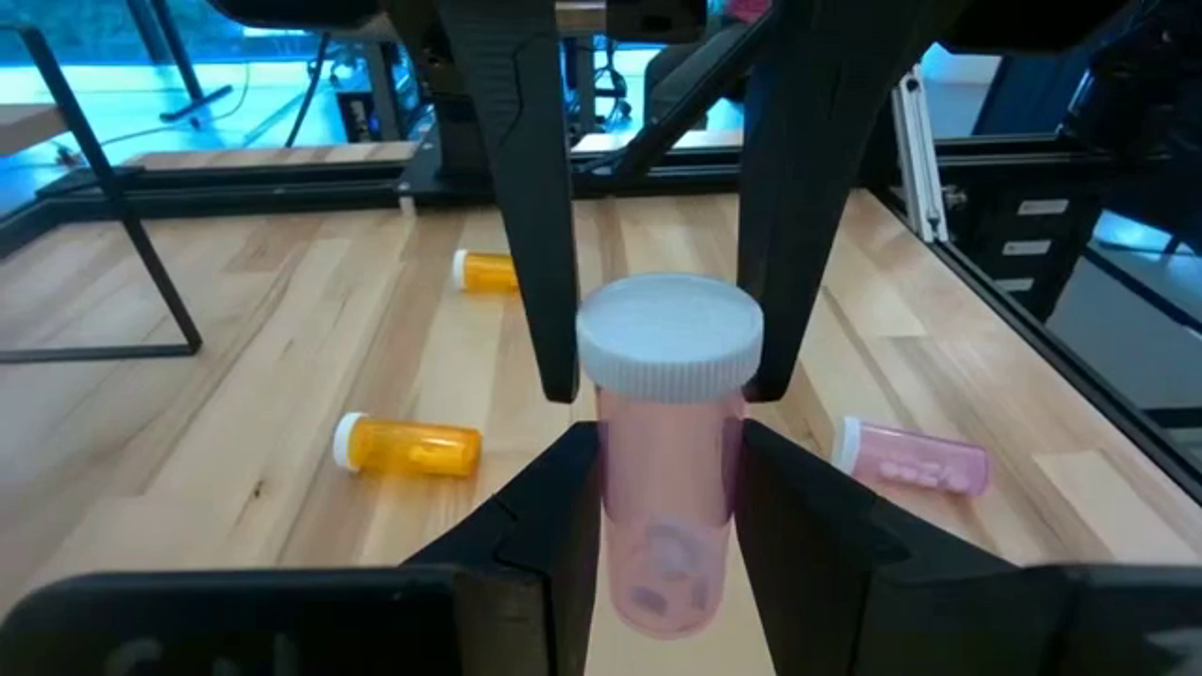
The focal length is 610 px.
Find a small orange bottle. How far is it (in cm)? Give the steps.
Pixel: (385, 447)
Opposite edges: (333, 439), (478, 455)
Size in the image = sqrt((478 - 333)**2 + (455 - 439)**2) = 146 px
Actual size ~ 6.7 cm
Depth = focal length * actual size / size in the image = 610 * 6.7 / 146 = 28.0 cm
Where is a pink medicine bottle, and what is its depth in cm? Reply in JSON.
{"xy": [669, 327], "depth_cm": 8.4}
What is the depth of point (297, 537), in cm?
26.0
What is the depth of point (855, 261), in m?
0.45
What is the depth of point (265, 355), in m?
0.37
